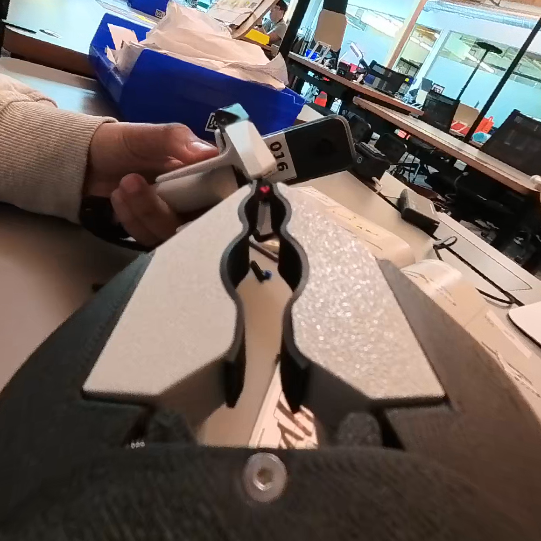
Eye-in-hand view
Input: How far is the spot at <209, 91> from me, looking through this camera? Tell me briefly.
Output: Close to 0.492 m.
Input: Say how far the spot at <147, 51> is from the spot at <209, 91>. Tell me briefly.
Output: Estimated: 0.100 m.
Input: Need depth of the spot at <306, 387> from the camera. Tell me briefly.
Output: About 0.076 m.
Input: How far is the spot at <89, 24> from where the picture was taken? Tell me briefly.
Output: Around 0.794 m.
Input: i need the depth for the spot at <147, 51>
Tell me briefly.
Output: Around 0.414 m.
